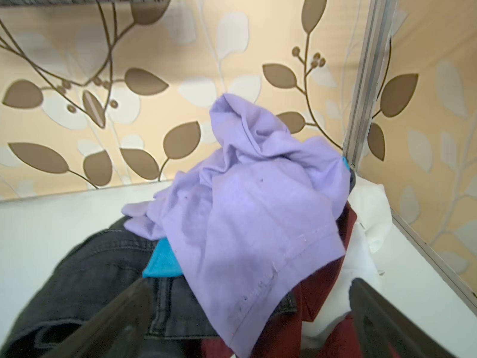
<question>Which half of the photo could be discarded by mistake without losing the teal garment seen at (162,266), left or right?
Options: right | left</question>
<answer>right</answer>
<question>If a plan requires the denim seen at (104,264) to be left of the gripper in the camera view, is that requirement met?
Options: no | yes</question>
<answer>yes</answer>
